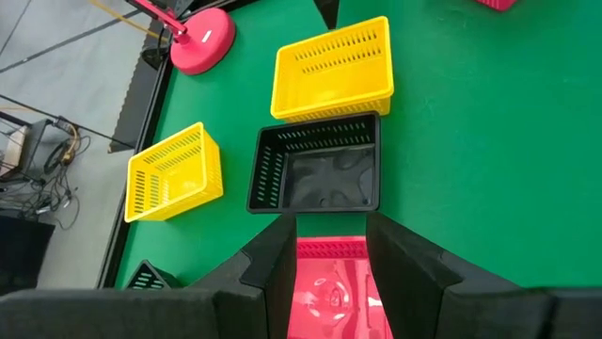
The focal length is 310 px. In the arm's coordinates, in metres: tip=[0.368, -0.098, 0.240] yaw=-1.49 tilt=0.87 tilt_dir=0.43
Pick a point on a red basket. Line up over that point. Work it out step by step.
Red basket: pixel (331, 283)
Going straight down, the gripper lands at: (403, 286)
Offset right in the picture ≈ -0.076 m
Offset up in the picture ≈ 0.004 m
Picture right, in the arm's axes = (cos(yaw), sin(yaw)) = (cos(-1.49), sin(-1.49)) = (0.081, -0.997)
Picture up, in the arm's axes = (-sin(yaw), cos(yaw)) = (0.997, 0.081)
Move = offset right × picture right + offset up × picture up = -0.076 × (0.081, -0.997) + 0.004 × (0.997, 0.081) = (-0.002, 0.076) m
Target = tip + move = (0.368, -0.098) + (-0.002, 0.076) = (0.366, -0.022) m
Distance to move = √((-0.002)² + 0.076²) = 0.076 m
Already lined up (within 0.02 m)? 0.076 ≥ 0.02, so no
